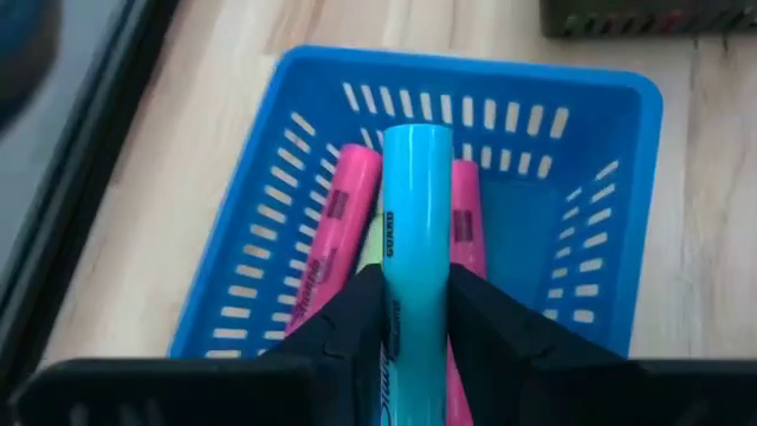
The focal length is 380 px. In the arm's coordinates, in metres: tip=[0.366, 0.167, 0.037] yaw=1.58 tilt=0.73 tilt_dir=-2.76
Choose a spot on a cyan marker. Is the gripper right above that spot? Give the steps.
Cyan marker: pixel (413, 237)
Going straight down, the gripper lands at: (416, 283)
Error right in the image ~ 0.005 m
Error up in the image ~ 0.007 m
Image right, in the arm's axes = (cos(yaw), sin(yaw)) = (cos(1.58), sin(1.58)) = (-0.009, 1.000)
Image up, in the arm's axes = (-sin(yaw), cos(yaw)) = (-1.000, -0.009)
Move = error right * image right + error up * image up = 0.005 * (-0.009, 1.000) + 0.007 * (-1.000, -0.009) = (-0.007, 0.005) m
Target = tip + move = (0.366, 0.167) + (-0.007, 0.005) = (0.359, 0.172) m
Length of the move = sqrt((-0.007)**2 + 0.005**2) = 0.009 m
Lined up (within 0.02 m)? 0.009 < 0.02, so yes
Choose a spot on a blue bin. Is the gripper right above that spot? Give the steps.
Blue bin: pixel (591, 154)
Going straight down, the gripper lands at: (416, 283)
Error right in the image ~ 0.053 m
Error up in the image ~ 0.039 m
Image right, in the arm's axes = (cos(yaw), sin(yaw)) = (cos(1.58), sin(1.58)) = (-0.009, 1.000)
Image up, in the arm's axes = (-sin(yaw), cos(yaw)) = (-1.000, -0.009)
Move = error right * image right + error up * image up = 0.053 * (-0.009, 1.000) + 0.039 * (-1.000, -0.009) = (-0.039, 0.053) m
Target = tip + move = (0.366, 0.167) + (-0.039, 0.053) = (0.327, 0.220) m
Length of the move = sqrt((-0.039)**2 + 0.053**2) = 0.066 m
Lined up (within 0.02 m)? 0.066 >= 0.02, so no
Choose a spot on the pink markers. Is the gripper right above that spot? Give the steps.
Pink markers: pixel (331, 237)
Going straight down, the gripper lands at: (416, 283)
Error right in the image ~ -0.038 m
Error up in the image ~ 0.022 m
Image right, in the arm's axes = (cos(yaw), sin(yaw)) = (cos(1.58), sin(1.58)) = (-0.009, 1.000)
Image up, in the arm's axes = (-sin(yaw), cos(yaw)) = (-1.000, -0.009)
Move = error right * image right + error up * image up = -0.038 * (-0.009, 1.000) + 0.022 * (-1.000, -0.009) = (-0.022, -0.038) m
Target = tip + move = (0.366, 0.167) + (-0.022, -0.038) = (0.344, 0.129) m
Length of the move = sqrt((-0.022)**2 + (-0.038)**2) = 0.044 m
Lined up (within 0.02 m)? 0.044 >= 0.02, so no
